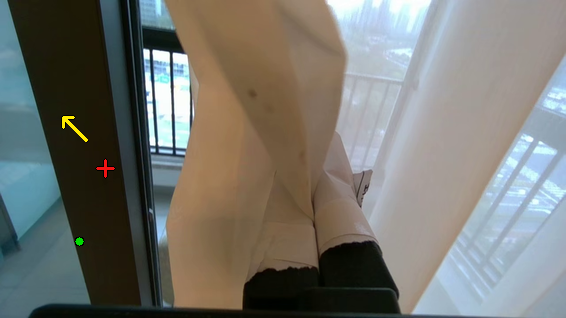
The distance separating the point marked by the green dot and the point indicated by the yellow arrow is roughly 9 in.
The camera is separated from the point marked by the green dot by 18 in.
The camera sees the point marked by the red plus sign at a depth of 16 in.
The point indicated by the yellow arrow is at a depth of 15 in.
